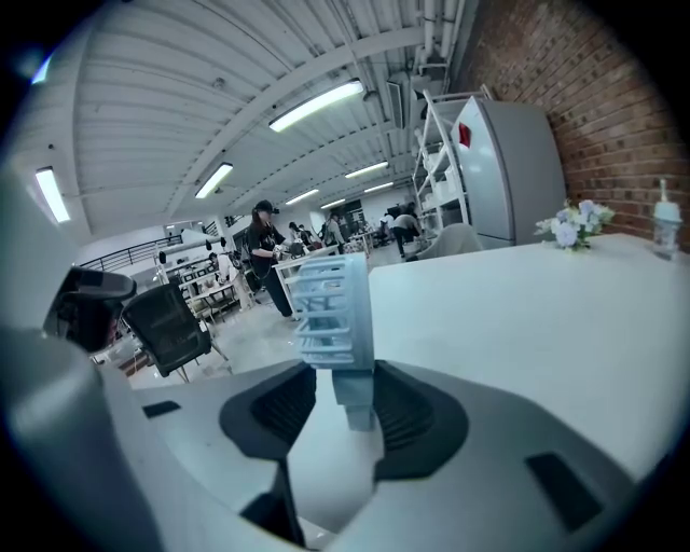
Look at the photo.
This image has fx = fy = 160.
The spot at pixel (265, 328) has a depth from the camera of 219.8 cm.
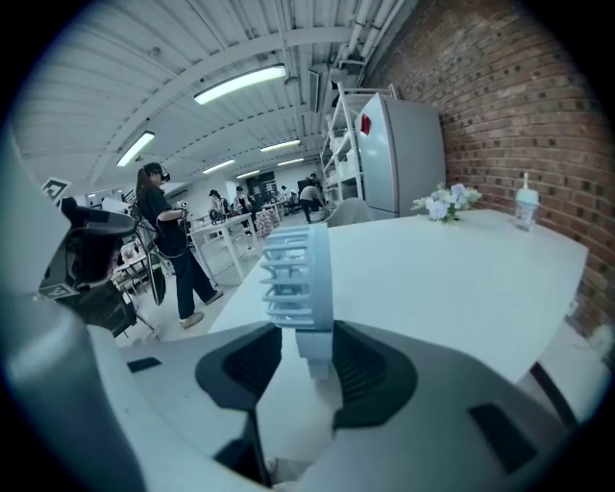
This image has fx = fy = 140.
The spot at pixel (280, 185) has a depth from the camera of 467.4 cm.
